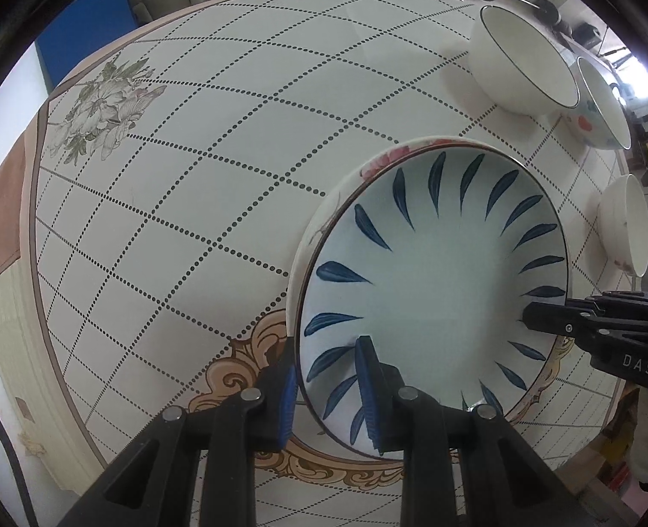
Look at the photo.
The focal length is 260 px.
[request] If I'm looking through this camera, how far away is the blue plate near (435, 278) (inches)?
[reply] 5.5 inches
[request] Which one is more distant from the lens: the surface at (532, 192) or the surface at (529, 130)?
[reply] the surface at (529, 130)
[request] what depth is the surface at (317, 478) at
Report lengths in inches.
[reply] 6.9 inches
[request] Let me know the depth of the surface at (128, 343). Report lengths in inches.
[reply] 6.6 inches
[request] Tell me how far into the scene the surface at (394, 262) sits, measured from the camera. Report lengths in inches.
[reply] 5.2 inches
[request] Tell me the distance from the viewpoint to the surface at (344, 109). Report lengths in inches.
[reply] 6.4 inches
